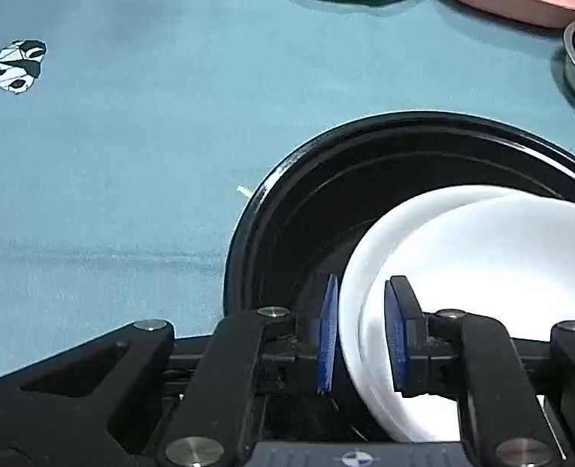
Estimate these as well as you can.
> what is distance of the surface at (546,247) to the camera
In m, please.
0.17 m.
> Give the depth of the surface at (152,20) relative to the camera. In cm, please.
33 cm.
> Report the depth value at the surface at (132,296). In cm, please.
22 cm.
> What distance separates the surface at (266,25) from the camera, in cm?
34 cm.
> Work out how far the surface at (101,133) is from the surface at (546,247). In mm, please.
209 mm.
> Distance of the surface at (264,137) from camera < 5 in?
No.
